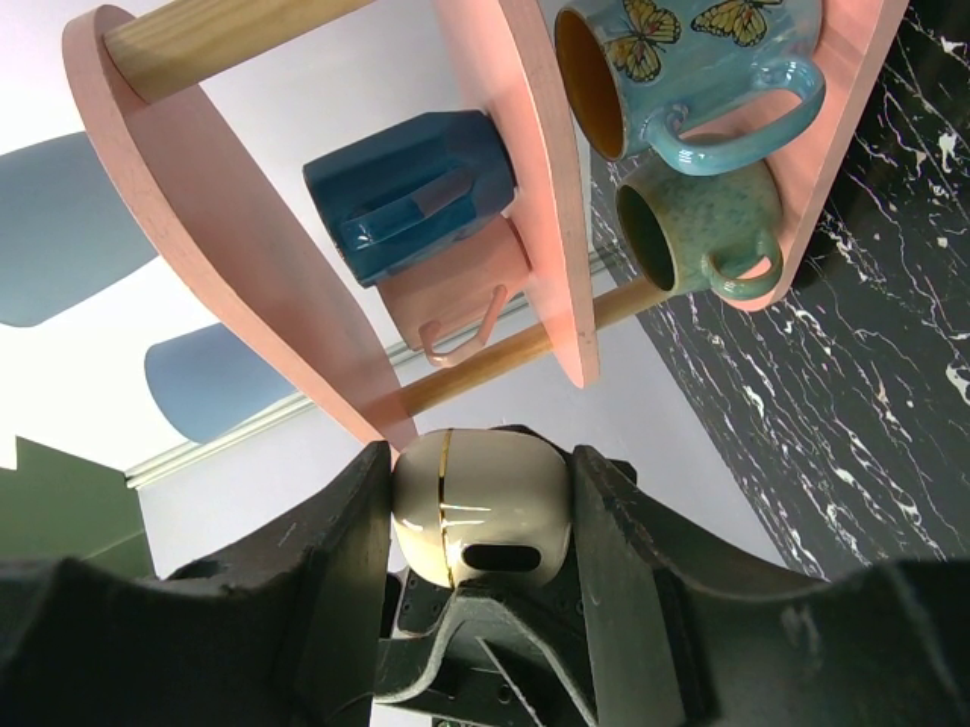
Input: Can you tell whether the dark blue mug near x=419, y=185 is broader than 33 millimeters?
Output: yes
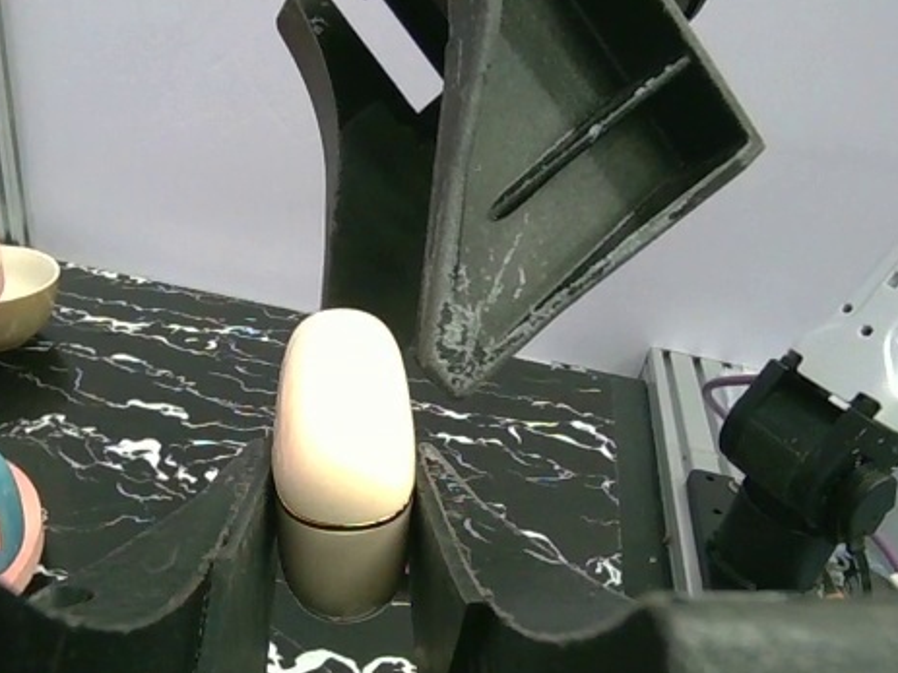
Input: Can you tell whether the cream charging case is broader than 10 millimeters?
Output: yes
